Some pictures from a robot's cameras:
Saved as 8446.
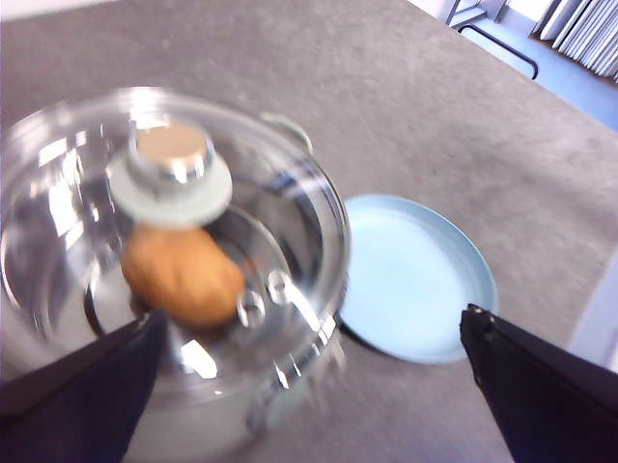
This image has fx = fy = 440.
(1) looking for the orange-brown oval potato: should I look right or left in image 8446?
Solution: left
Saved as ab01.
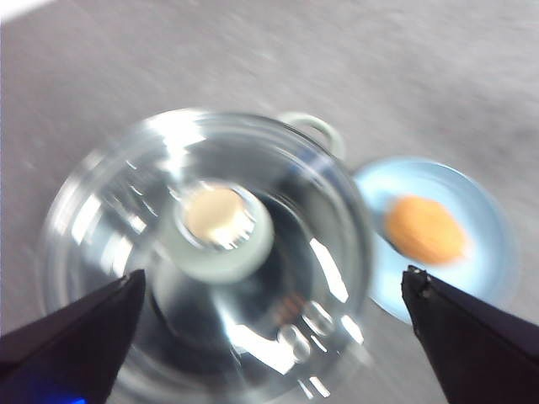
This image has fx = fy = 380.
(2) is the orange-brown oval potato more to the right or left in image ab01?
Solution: right
